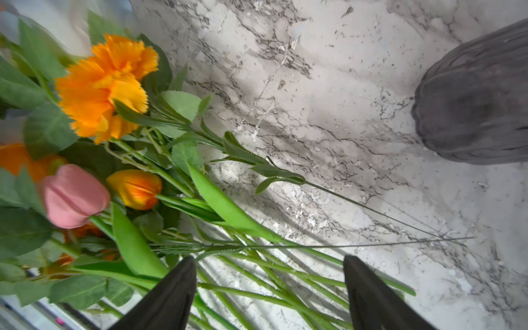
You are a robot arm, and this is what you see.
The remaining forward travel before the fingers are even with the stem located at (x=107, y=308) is 2.2 in.
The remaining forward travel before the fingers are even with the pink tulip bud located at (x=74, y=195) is 1.7 in.
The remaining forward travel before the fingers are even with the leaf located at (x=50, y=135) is 2.9 in.
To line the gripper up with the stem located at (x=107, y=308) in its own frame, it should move 7.3 in left and 5.8 in down.
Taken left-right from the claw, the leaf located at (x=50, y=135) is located 6.7 in left.
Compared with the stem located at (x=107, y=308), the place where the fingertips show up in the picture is higher.
